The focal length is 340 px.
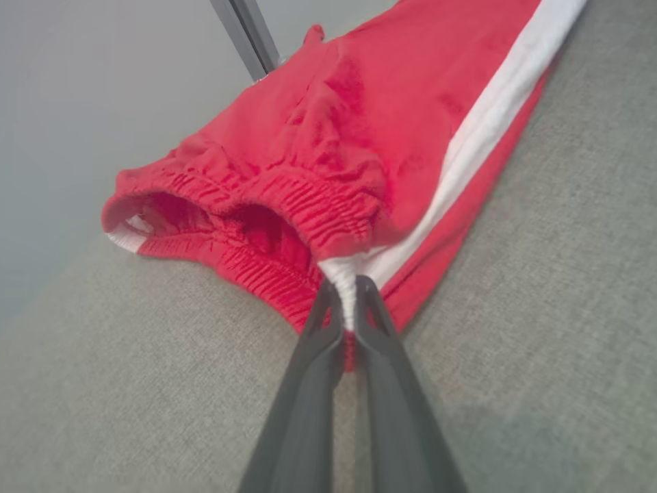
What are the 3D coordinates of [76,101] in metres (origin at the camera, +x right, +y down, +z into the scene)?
(-0.298, -0.171, 0.406)

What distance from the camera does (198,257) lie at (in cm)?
18.0

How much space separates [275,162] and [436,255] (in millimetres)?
73

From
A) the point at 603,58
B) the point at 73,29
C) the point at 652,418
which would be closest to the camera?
the point at 652,418

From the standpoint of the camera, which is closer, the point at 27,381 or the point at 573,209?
the point at 573,209

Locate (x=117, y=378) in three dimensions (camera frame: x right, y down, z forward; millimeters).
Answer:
(-99, 62, 165)

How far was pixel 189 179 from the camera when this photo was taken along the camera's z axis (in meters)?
0.148

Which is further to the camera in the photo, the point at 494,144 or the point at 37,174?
the point at 37,174

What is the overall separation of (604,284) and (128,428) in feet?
0.634

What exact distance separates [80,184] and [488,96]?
19.40 inches

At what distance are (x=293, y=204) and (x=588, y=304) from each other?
10.5 cm

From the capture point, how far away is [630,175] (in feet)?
0.408

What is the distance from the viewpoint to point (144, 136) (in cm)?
47.3

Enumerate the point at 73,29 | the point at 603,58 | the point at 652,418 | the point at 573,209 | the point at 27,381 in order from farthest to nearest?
the point at 73,29, the point at 27,381, the point at 603,58, the point at 573,209, the point at 652,418

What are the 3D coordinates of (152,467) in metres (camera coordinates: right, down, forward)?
(-0.067, 0.084, 0.133)

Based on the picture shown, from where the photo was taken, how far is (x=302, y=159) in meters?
0.126

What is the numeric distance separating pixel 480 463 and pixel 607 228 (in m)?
0.095

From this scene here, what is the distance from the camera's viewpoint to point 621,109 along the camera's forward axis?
0.466 ft

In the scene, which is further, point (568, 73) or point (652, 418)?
point (568, 73)

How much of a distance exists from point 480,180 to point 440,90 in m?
0.050

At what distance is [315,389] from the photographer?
67mm

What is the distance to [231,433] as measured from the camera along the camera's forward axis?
128 mm

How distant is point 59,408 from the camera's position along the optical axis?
170 millimetres
